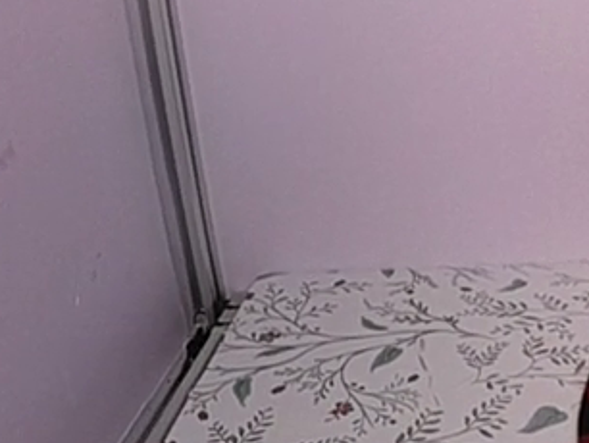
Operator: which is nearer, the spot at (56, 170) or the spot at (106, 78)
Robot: spot at (56, 170)
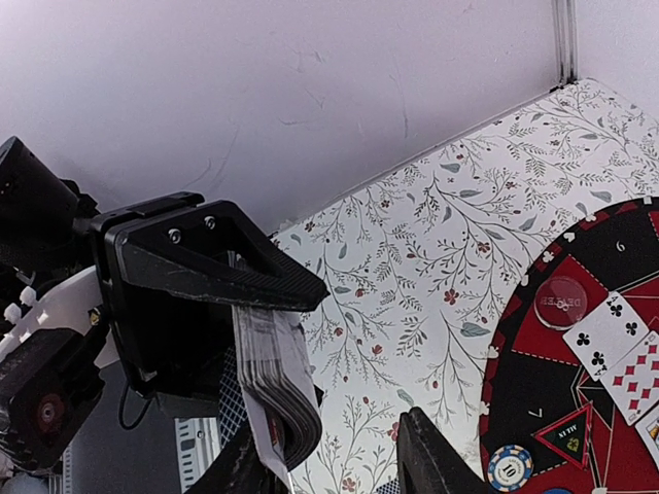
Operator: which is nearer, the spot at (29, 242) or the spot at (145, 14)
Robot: spot at (29, 242)
